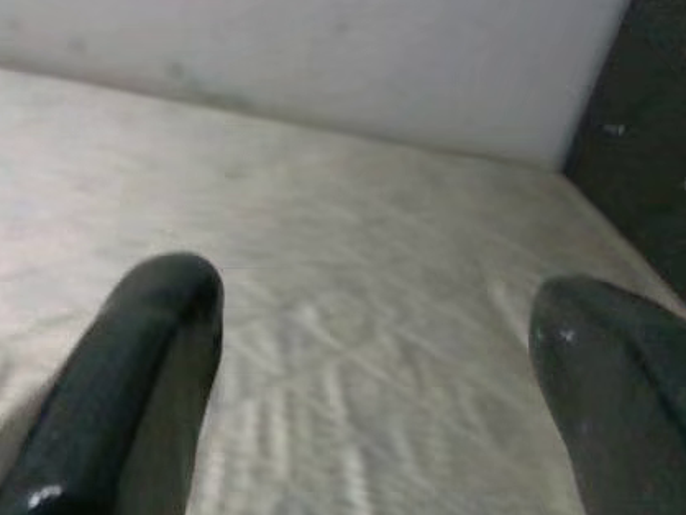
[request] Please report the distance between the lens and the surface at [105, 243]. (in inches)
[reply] 31.7 in.
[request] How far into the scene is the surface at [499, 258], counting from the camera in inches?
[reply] 40.6 in.
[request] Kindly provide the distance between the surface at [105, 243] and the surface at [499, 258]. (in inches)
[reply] 22.7 in.
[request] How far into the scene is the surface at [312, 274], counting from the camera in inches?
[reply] 33.9 in.
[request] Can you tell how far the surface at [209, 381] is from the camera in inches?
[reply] 3.8 in.
